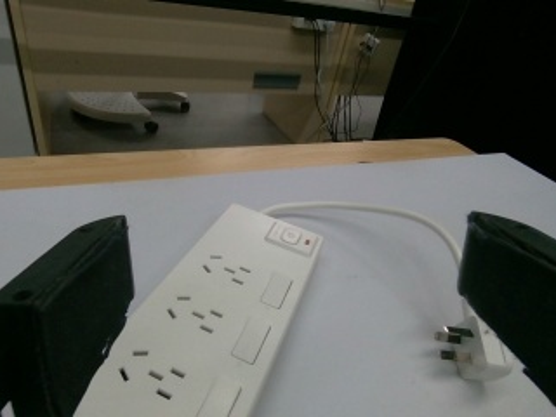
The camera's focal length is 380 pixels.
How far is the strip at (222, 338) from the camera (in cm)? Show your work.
Physical size ≈ 8.5 cm
Endpoints: (144, 299), (272, 363)
Size in the image = √((272 − 144)² + (363 − 299)²) = 143 px
Distance from the camera = focal length × physical size / size in the image = 380 × 8.5 / 143 = 22.6 cm
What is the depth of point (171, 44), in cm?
134.1
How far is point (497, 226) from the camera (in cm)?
8.3
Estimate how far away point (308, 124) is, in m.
1.819
